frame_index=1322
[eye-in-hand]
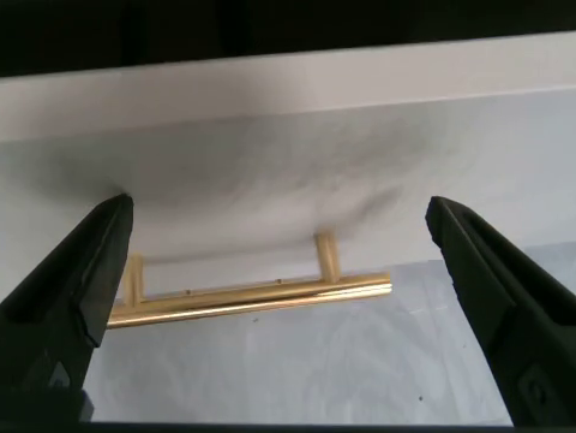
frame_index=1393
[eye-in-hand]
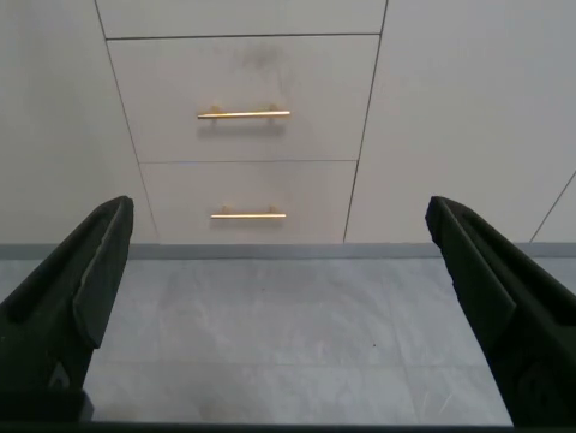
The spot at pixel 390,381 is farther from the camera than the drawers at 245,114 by twelve centimetres.
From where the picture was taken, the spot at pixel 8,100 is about sixty-one centimetres away.
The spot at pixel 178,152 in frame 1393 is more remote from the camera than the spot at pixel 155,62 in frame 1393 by twelve centimetres.
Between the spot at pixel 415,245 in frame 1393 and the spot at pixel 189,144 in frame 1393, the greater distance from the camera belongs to the spot at pixel 415,245 in frame 1393.
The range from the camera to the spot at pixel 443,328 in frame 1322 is forty-six centimetres.
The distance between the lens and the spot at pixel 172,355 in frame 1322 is forty-two centimetres.
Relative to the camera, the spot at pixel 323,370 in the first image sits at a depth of forty-two centimetres.
